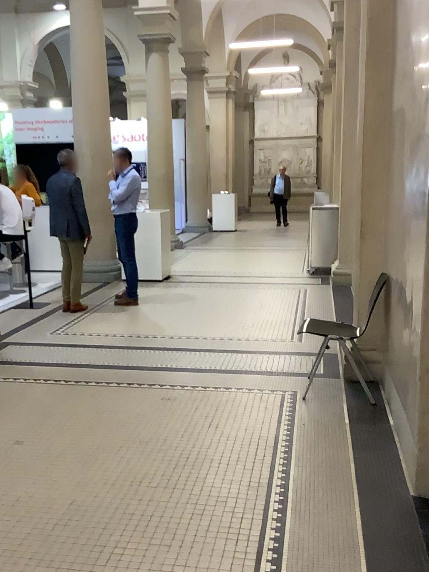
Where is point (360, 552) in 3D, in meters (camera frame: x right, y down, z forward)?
(0.58, 1.06, 2.64)

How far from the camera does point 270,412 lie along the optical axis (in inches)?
166

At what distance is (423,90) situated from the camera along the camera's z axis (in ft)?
12.8

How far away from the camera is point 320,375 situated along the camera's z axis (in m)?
4.95

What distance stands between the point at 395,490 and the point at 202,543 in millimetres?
1003

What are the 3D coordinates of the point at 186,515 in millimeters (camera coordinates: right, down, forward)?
(-125, 1018, 2934)

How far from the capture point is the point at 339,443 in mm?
3713

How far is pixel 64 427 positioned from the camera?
3.96 m

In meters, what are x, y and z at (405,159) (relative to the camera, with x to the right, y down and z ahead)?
(1.17, -0.78, 4.16)

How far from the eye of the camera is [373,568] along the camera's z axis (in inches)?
99.7

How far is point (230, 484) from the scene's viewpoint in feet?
10.6

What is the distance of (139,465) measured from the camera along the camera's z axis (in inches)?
136

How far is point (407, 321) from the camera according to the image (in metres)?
4.11
